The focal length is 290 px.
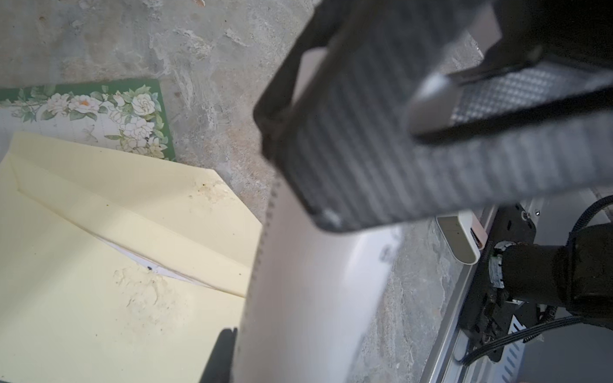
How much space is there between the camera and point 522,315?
428 mm

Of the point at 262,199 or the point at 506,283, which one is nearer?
the point at 262,199

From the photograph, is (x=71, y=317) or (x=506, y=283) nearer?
(x=71, y=317)

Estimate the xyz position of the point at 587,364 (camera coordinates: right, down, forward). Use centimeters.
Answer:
(40.3, 23.5, 51.5)

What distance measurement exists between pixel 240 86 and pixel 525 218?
38.9 cm

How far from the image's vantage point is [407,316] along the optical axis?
0.338 meters

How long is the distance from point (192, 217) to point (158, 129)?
0.222 feet

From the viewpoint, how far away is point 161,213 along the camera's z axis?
0.191 m

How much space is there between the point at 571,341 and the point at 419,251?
0.318 meters

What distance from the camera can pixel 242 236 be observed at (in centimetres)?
21.2

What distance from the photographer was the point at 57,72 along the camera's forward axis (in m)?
0.178

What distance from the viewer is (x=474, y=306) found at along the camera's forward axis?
385 mm

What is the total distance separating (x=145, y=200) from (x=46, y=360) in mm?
105

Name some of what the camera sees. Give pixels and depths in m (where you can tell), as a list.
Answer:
- white glue-stick tube (305, 288)
- green-bordered floral sheet (70, 116): 0.174 m
- cream envelope (80, 288): 0.166 m

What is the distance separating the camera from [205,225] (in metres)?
0.202

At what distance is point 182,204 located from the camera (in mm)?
188

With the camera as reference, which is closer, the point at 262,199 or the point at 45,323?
the point at 45,323

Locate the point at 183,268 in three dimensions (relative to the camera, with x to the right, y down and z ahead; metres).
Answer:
(-0.091, 0.053, 0.203)
